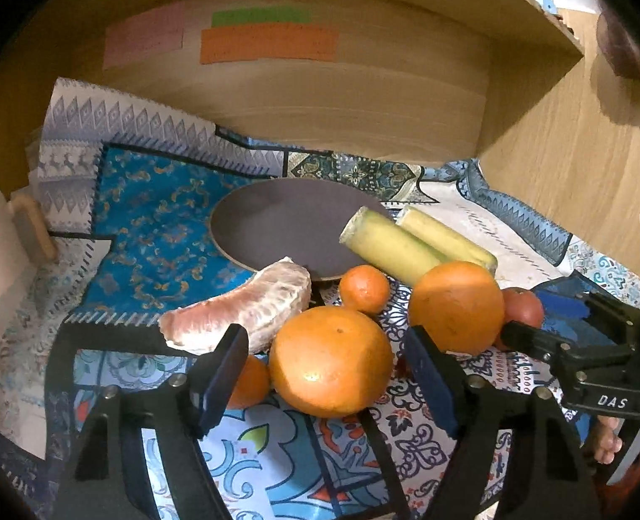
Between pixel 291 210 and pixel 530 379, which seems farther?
pixel 291 210

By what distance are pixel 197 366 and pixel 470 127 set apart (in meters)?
0.558

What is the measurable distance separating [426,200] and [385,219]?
241 mm

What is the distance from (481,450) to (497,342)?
0.143 m

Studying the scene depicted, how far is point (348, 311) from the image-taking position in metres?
0.132

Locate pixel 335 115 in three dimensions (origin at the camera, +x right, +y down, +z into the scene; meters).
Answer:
(0.024, -0.229, 0.363)

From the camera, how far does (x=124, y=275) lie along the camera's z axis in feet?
0.652

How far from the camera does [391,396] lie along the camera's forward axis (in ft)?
0.432

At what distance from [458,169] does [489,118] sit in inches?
5.37

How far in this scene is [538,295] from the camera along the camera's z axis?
0.615 ft

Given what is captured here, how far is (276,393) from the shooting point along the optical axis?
131 millimetres

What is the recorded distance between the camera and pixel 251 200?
29.8 centimetres

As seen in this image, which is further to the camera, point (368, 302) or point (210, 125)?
point (210, 125)

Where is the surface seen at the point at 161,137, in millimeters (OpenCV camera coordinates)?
(-175, -135, 222)

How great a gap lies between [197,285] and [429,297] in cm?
17.9

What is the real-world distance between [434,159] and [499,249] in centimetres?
24.1

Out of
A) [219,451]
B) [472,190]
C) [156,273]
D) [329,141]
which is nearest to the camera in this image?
[219,451]

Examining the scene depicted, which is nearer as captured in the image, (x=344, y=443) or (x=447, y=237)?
(x=344, y=443)

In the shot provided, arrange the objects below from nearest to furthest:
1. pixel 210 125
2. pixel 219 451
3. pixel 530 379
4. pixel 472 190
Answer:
1. pixel 219 451
2. pixel 530 379
3. pixel 210 125
4. pixel 472 190

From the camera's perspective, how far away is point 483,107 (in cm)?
37.0

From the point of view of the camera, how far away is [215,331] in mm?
140

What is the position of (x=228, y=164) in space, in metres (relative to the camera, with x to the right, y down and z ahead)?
(-0.124, -0.129, 0.318)

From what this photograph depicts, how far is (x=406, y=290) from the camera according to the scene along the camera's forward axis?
210mm
